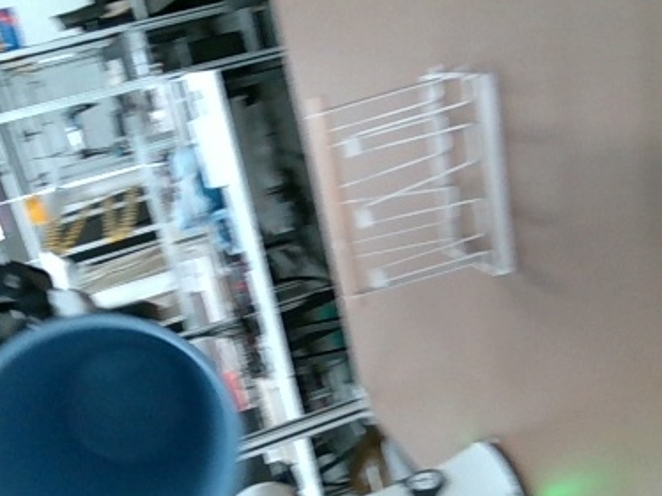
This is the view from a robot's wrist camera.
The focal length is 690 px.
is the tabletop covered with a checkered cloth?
no, it's a plain tan surface.
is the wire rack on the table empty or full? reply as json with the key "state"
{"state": "empty"}
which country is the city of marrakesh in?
morocco
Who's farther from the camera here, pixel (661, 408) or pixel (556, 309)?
The more distant is pixel (556, 309).
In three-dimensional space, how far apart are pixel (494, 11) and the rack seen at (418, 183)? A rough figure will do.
Around 31 cm.
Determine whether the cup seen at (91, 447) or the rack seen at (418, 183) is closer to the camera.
The cup.
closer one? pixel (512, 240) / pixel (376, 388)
Pixel (512, 240) is nearer.
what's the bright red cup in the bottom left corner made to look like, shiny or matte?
the cup in the bottom left is actually blue, not red, and it looks fairly matte.
